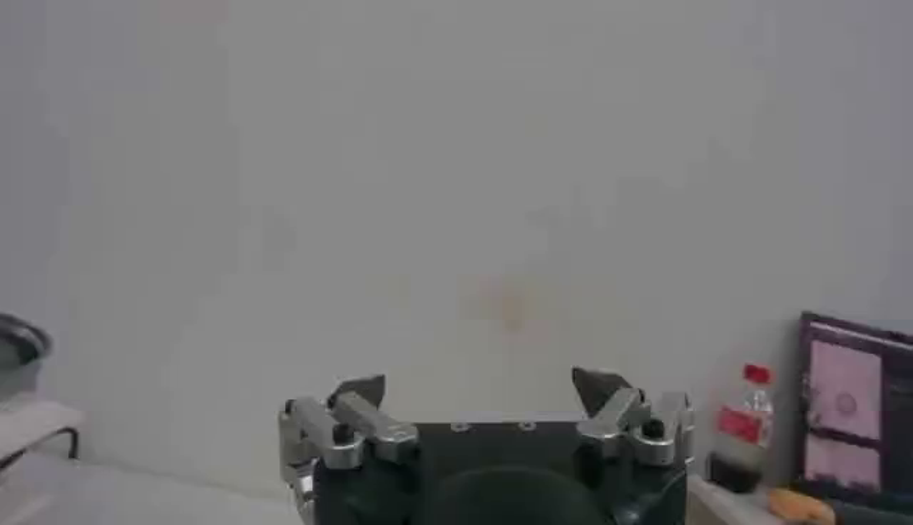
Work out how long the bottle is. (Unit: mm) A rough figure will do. 165
